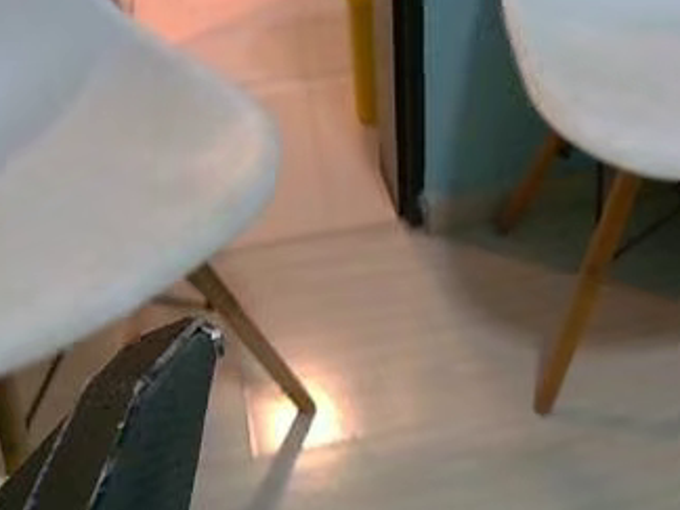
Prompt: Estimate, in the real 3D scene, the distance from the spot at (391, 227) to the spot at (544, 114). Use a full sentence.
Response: A string stretched from the spot at (391, 227) to the spot at (544, 114) would measure 524 millimetres.

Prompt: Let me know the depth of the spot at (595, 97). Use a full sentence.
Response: The spot at (595, 97) appears at a camera distance of 810 millimetres.

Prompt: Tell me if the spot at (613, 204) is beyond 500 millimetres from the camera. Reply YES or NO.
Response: YES

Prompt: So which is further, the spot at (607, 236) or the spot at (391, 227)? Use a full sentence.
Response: Looking at the spot at (607, 236) and the spot at (391, 227), the one further back is the spot at (391, 227).

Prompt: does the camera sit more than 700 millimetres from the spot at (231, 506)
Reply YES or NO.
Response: YES

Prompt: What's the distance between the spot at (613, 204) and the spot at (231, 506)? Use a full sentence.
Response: The distance from the spot at (613, 204) to the spot at (231, 506) is 541 millimetres.

